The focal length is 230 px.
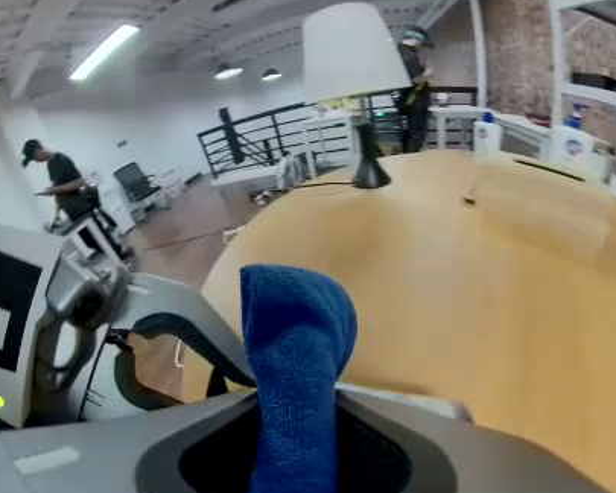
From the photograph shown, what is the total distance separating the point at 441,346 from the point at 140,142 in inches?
196.65

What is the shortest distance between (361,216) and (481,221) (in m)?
0.202

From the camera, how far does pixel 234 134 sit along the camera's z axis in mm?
3687

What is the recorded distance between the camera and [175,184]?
13.112 ft

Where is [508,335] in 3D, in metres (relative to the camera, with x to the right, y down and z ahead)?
(0.194, 0.079, 0.170)

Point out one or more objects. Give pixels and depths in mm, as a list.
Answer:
- blue cloth (294, 344): 81 mm

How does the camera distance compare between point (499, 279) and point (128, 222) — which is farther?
point (128, 222)

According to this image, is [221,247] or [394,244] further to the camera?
[221,247]

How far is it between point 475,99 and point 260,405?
12.628 feet

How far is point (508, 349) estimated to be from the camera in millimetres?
159

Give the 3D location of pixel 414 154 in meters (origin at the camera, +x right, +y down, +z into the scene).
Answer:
(0.336, -0.298, 0.685)

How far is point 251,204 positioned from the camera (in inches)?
105.99

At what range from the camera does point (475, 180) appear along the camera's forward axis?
458 millimetres

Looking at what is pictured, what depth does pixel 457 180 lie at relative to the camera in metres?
0.471

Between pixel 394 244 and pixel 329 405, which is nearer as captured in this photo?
pixel 329 405

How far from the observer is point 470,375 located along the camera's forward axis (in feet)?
0.502

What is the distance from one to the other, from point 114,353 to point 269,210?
17.34 inches

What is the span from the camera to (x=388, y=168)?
0.602 metres
